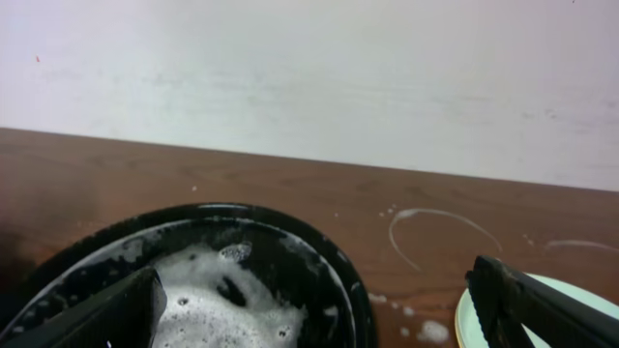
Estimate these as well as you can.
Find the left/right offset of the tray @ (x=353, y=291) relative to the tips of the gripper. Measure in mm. right by 48
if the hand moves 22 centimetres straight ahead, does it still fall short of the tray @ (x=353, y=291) no
